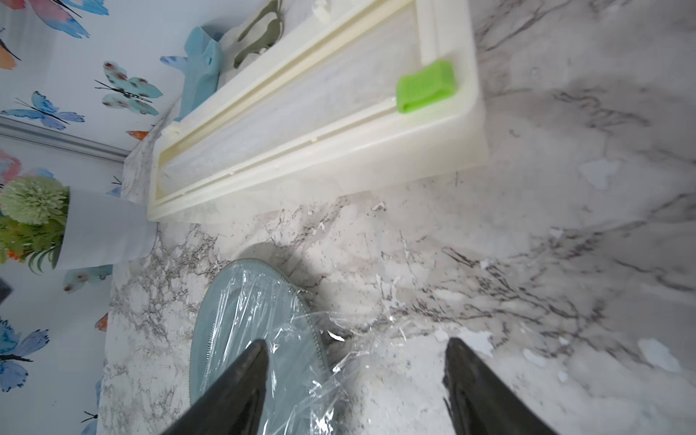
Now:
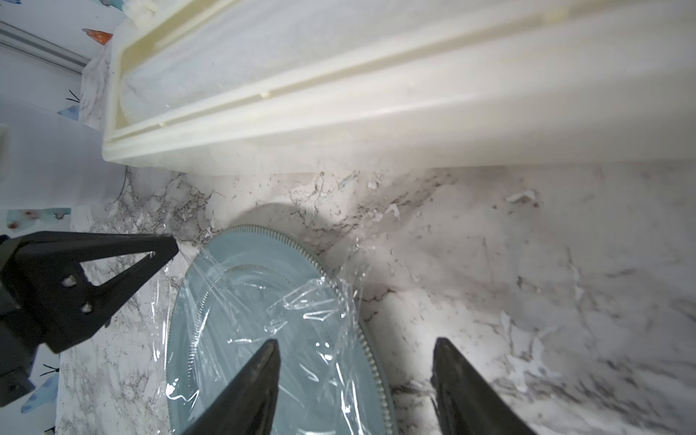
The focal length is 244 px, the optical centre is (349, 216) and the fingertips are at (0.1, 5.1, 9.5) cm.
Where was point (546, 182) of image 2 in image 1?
[388, 196]
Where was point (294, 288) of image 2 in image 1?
[268, 294]
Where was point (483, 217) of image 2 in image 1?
[363, 221]
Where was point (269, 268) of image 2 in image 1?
[253, 285]
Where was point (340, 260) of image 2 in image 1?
[295, 264]
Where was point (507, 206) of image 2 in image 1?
[373, 212]
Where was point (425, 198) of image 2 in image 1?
[336, 215]
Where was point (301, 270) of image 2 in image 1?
[271, 281]
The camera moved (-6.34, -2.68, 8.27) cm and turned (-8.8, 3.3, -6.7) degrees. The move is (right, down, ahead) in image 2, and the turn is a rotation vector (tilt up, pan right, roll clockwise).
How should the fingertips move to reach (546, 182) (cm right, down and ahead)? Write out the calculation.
Match in image 1: (388, 196)
Lens distortion: small
With the camera's turn undone = (388, 196) rotated by (8.8, -3.3, 6.7) degrees = (379, 162)
Parallax in x = 379 - 546 = -167 px
Pixels from centre = 379 - 349 = 30 px
Depth = (focal length · move right - pixels from centre · move ahead) / parallax = (244 · (-6.34) - 30 · 8.27) / (-167) = (-1546.96 - 248.1) / (-167) = -1795.06 / (-167) = 10.7 cm
Right of the camera = (x - centre x) · depth / focal length = (546 - 349) · 10.7 / 244 = 8.6 cm
Down from the camera = (y - centre y) · depth / focal length = (182 - 216) · 10.7 / 244 = -1.5 cm
Offset = (right, down, depth) - fingertips = (8.6, -1.5, 10.7) - (0.1, 5.1, 9.5) = (8.5, -6.6, 1.2) cm
Between the fingers? no
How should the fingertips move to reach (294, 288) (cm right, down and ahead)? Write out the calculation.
Match in image 1: (268, 294)
Lens distortion: small
With the camera's turn undone = (268, 294) rotated by (8.8, -3.3, 6.7) degrees = (249, 245)
Parallax in x = 249 - 294 = -45 px
Pixels from centre = 249 - 349 = -100 px
Depth = (focal length · move right - pixels from centre · move ahead) / parallax = (244 · (-6.34) - (-100) · 8.27) / (-45) = (-1546.96 - (-827)) / (-45) = -719.96 / (-45) = 16.0 cm
Right of the camera ≈ -3.6 cm
Down from the camera ≈ 4.5 cm
Offset = (right, down, depth) - fingertips = (-3.6, 4.5, 16.0) - (0.1, 5.1, 9.5) = (-3.7, -0.6, 6.5) cm
Between the fingers? no
